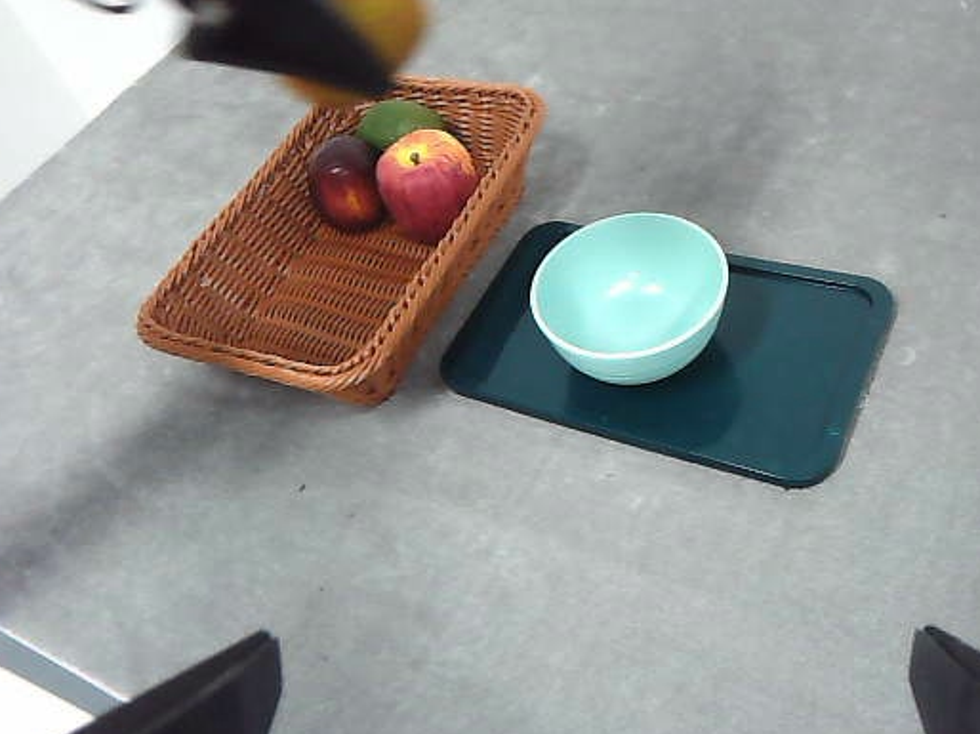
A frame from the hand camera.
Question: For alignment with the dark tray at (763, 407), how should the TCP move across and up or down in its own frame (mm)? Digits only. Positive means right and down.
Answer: (101, 90)

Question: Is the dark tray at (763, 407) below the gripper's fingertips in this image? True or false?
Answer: false

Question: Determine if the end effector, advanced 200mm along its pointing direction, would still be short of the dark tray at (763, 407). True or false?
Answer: true

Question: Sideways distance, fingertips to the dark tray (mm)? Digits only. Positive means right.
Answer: 101

